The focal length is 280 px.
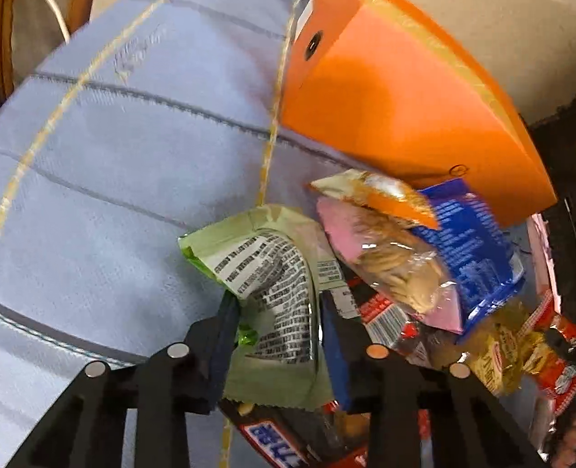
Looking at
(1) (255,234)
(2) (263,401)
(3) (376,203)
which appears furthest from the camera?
(3) (376,203)

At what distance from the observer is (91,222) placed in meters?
0.121

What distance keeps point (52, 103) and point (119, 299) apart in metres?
0.145

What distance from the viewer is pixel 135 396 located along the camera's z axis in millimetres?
65

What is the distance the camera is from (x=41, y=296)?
9.6 centimetres

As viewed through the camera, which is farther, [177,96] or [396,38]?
[177,96]

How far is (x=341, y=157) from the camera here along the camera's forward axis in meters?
0.214

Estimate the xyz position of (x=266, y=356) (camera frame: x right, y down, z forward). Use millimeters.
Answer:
(-8, 50, 106)

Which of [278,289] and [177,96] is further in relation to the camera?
[177,96]

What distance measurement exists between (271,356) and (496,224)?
0.170 metres

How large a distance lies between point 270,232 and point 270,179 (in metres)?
0.063

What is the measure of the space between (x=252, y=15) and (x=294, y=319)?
1.048 feet

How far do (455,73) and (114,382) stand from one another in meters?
0.223

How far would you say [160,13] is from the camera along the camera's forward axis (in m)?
0.194

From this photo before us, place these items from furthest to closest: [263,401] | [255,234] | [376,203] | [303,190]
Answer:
[303,190], [376,203], [255,234], [263,401]

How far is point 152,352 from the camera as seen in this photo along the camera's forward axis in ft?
0.377

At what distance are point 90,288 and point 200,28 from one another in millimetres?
244

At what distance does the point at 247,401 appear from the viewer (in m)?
0.102

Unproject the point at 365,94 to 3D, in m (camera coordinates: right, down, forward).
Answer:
(0.050, -0.089, 0.159)

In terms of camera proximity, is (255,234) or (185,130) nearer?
(255,234)

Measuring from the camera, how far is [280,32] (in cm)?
25.6

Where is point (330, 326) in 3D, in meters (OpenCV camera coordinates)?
(0.015, 0.033, 0.096)

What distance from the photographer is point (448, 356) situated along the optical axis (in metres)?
0.147
